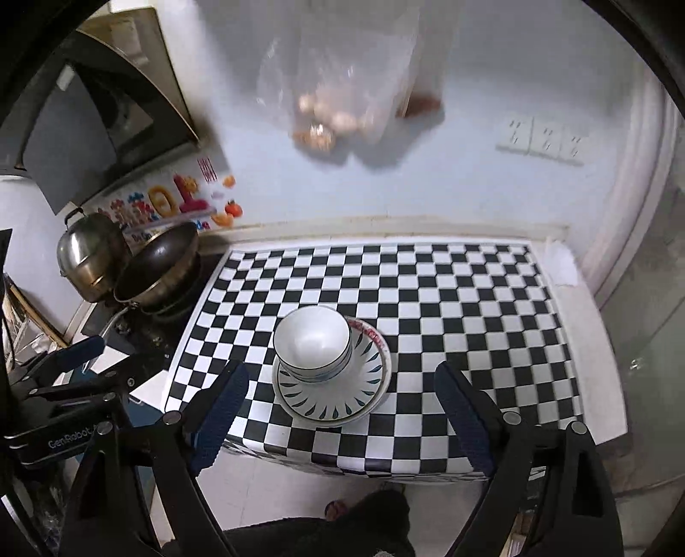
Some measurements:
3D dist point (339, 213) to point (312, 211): 0.075 meters
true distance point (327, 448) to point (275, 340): 0.193 meters
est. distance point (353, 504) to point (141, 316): 1.075 meters
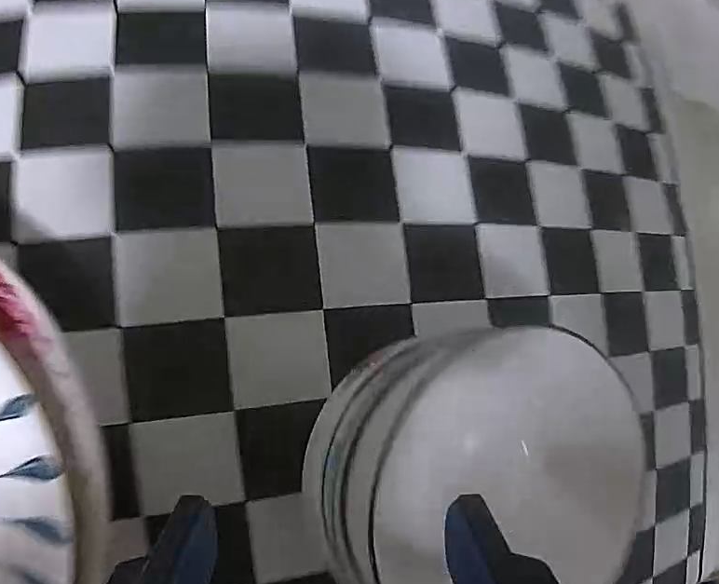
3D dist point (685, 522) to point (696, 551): 0.035 meters
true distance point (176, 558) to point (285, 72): 0.234 meters
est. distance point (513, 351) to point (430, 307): 0.107 meters
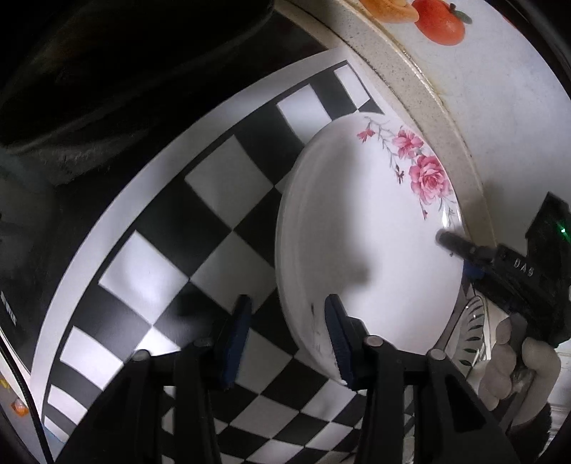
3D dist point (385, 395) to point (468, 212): 0.365 meters
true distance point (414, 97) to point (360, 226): 0.230 meters
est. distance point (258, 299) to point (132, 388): 0.097 meters
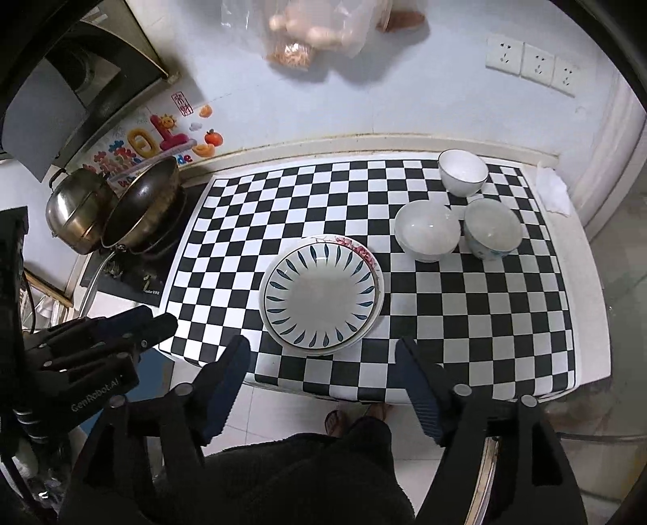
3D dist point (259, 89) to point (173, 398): 0.618 meters
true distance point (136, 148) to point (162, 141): 0.142 meters
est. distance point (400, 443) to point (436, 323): 0.871 meters
